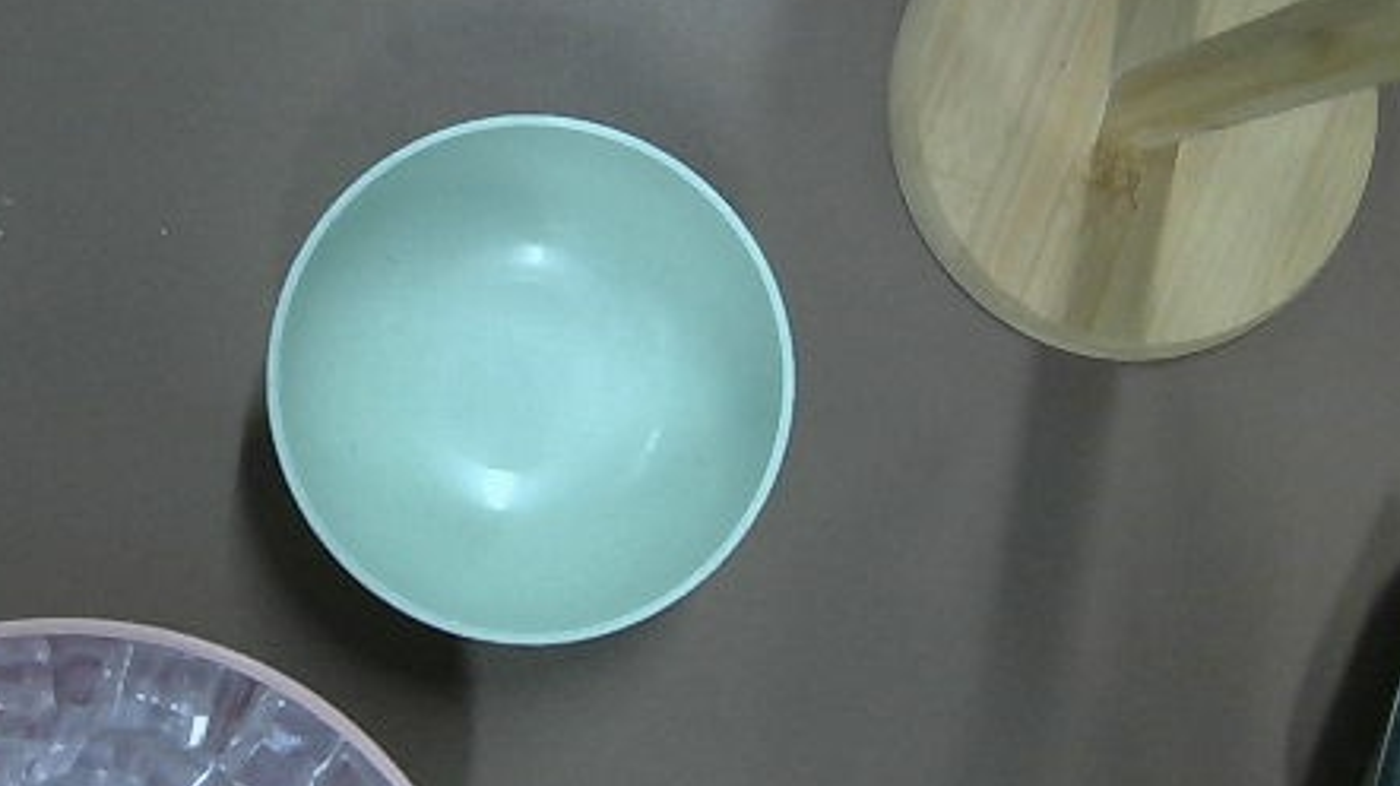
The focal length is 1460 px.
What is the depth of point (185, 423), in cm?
41.9
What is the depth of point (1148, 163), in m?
0.434
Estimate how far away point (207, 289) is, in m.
0.421
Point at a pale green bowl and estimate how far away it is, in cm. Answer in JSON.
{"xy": [530, 353], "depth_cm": 41.8}
